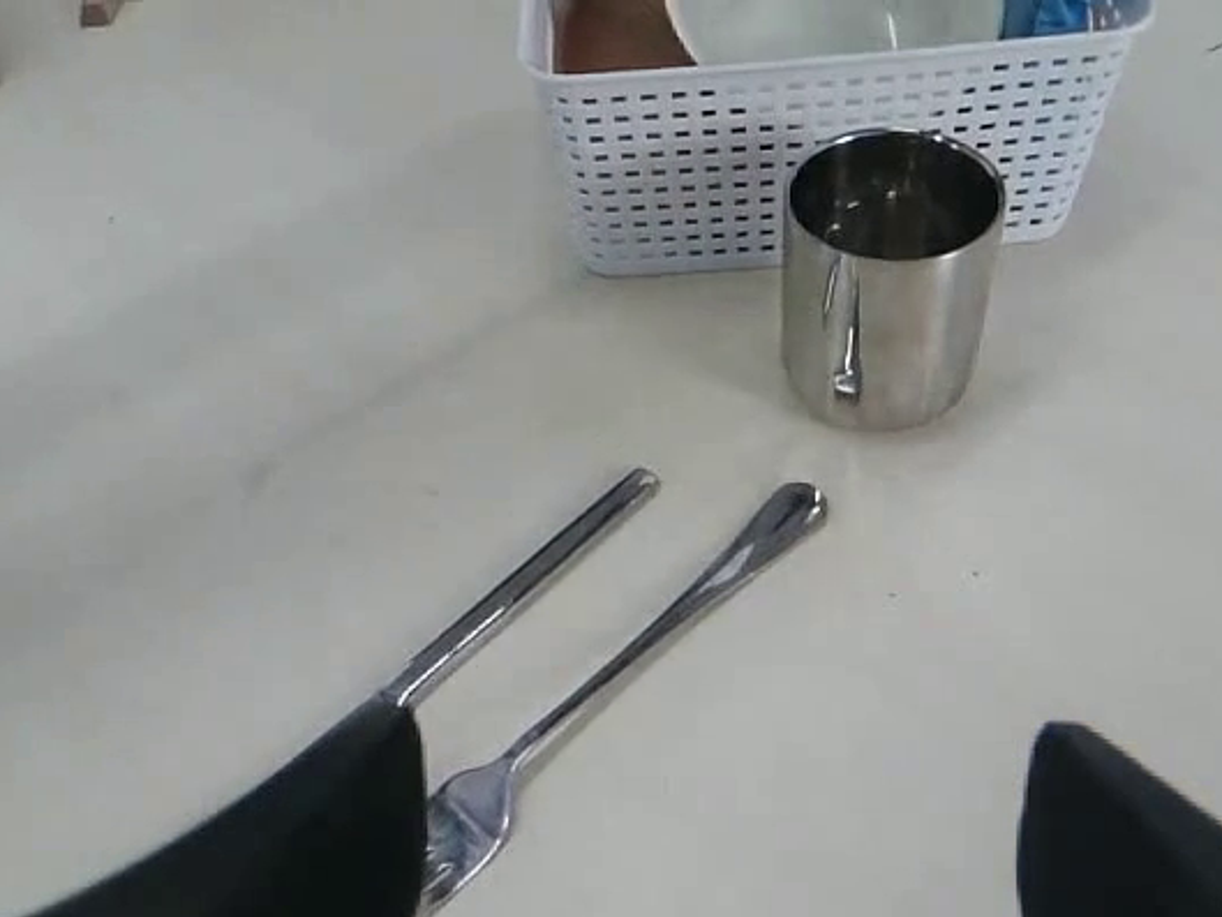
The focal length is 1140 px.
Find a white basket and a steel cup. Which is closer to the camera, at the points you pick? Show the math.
White basket: at (791, 139), depth ~ 39.5 cm
Steel cup: at (888, 276), depth ~ 33.4 cm
Compare the depths: 33.4 < 39.5
Closer to the camera: steel cup
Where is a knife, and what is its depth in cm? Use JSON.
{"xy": [516, 590], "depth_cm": 36.2}
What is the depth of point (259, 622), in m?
0.363
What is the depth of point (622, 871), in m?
0.305
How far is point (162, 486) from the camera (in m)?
0.401
